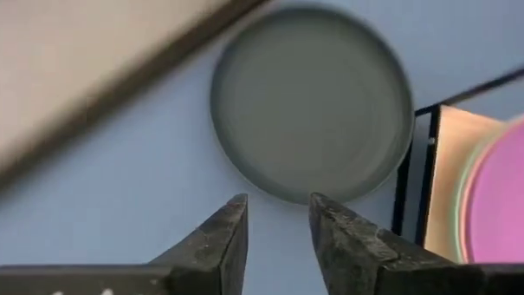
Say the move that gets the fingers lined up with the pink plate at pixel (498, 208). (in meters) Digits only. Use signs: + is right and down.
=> 0.178, 0.054
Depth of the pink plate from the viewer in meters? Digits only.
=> 0.214
